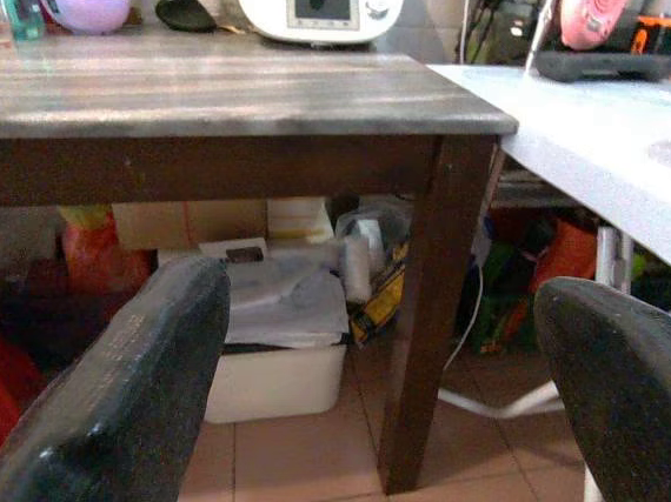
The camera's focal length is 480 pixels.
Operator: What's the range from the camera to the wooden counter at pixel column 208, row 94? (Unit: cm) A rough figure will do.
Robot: 49 centimetres.
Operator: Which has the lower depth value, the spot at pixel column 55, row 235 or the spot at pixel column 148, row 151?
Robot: The spot at pixel column 148, row 151.
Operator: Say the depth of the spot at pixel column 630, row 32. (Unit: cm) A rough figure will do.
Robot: 78 centimetres.
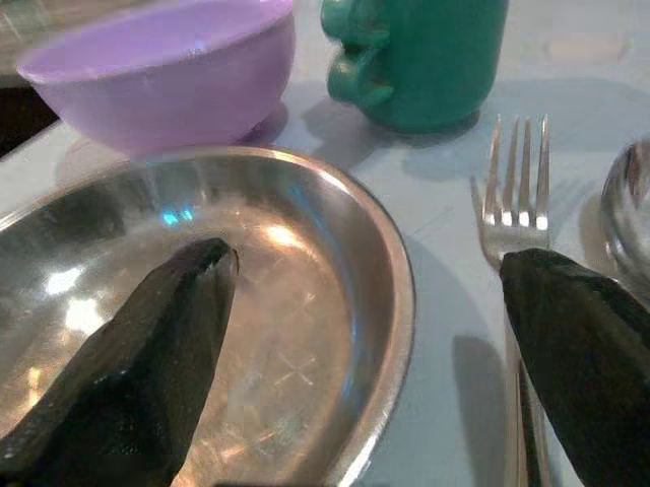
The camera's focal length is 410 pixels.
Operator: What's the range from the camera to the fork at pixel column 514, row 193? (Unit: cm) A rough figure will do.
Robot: 16 centimetres.
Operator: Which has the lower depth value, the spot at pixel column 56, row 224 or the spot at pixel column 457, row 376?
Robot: The spot at pixel column 457, row 376.
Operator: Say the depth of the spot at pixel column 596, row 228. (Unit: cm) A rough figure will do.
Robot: 15 centimetres.
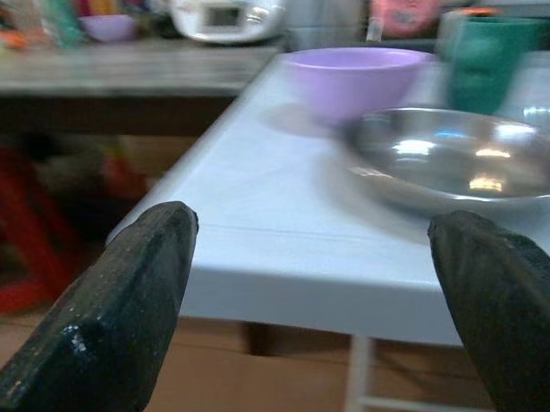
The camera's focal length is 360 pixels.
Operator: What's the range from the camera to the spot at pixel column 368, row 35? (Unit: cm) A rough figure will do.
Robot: 77 centimetres.
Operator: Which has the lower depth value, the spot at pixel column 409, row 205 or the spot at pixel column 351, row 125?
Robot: The spot at pixel column 409, row 205.
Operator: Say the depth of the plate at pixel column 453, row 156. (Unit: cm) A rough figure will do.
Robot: 28 centimetres.
